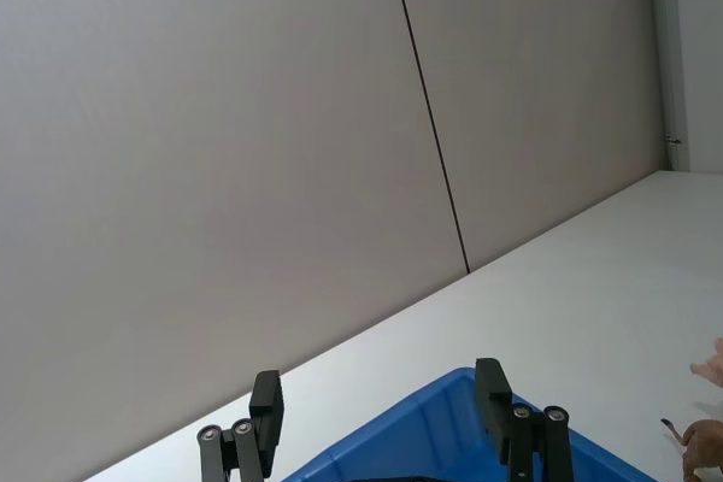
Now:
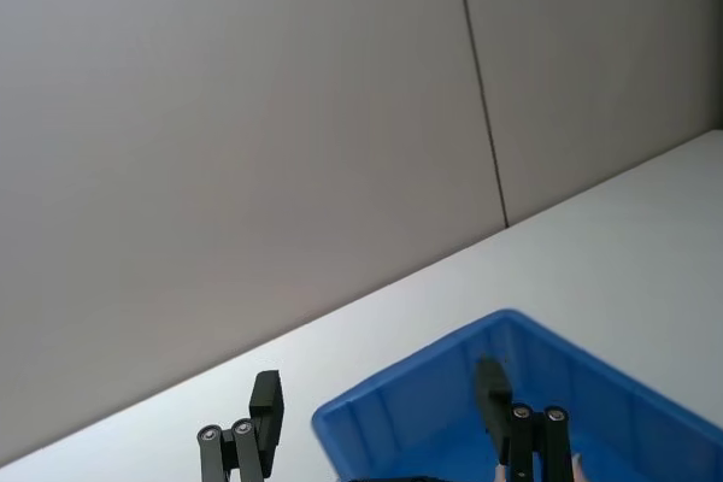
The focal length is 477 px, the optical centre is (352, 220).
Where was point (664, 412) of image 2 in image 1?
[622, 479]
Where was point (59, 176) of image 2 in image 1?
out of view
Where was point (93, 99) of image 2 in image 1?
[36, 160]
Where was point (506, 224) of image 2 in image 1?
[467, 270]
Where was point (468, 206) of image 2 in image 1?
[428, 253]
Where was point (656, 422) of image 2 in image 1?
out of view
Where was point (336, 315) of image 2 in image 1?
[298, 371]
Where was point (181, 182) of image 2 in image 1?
[131, 242]
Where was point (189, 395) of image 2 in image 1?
[141, 469]
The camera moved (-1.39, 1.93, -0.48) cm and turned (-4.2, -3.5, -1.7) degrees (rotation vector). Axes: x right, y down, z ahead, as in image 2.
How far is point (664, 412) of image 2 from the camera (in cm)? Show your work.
Same point in image 1: (622, 479)
Lens distortion: small
With the camera's turn undone = (622, 479) rotated by (4.2, 3.5, 1.7) degrees = (643, 452)
Parallax in y = 452 - 412 = 40 px
Pixels from centre = 452 - 220 = 232 px
Depth = (focal length · move down - pixels from centre · move ahead) / parallax = (477 · 1.93 - 232 · (-0.48)) / 40 = (920.61 - (-111.36)) / 40 = 1031.97 / 40 = 25.8 cm
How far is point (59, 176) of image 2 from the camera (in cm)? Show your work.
Same point in image 1: out of view, so can't triangulate
Estimated depth ≈ 43.6 cm
